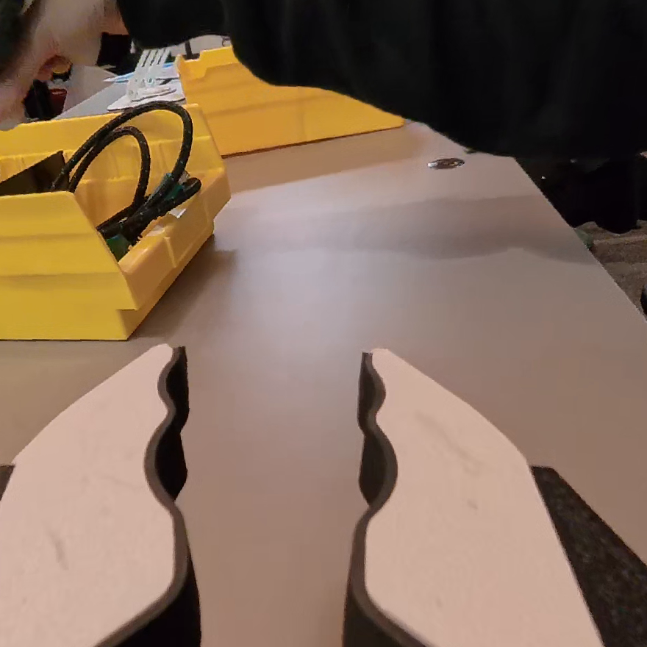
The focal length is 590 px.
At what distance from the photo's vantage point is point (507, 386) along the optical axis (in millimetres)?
306

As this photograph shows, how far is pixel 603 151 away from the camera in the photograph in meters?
0.418

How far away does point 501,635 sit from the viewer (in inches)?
2.54

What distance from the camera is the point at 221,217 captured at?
57.9 cm

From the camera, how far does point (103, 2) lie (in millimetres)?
367
